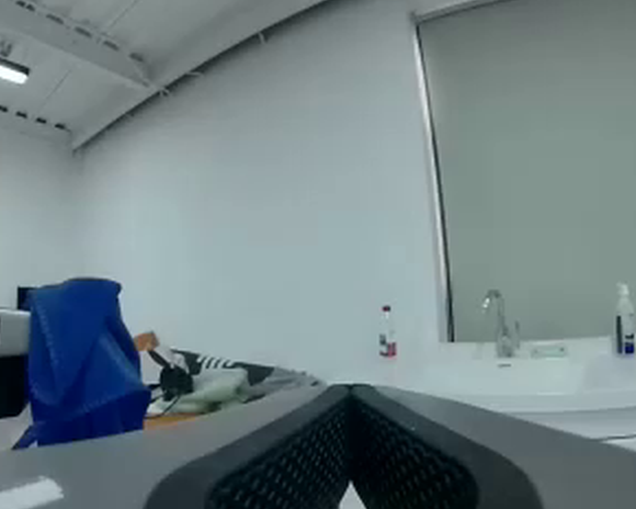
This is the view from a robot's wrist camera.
Say how much deeper the spot at pixel (472, 44) sits than the spot at pixel (224, 431).
A) 8.7 feet
B) 17.4 feet
C) 2.2 feet
D) 4.4 feet
=> D
The spot at pixel (468, 99) or the spot at pixel (174, 264): which one is farther away from the camera?
A) the spot at pixel (174, 264)
B) the spot at pixel (468, 99)
=> A
Straight-line distance, the spot at pixel (472, 44) to the spot at pixel (224, 431)?
A) 4.0 feet
B) 6.3 feet
=> B
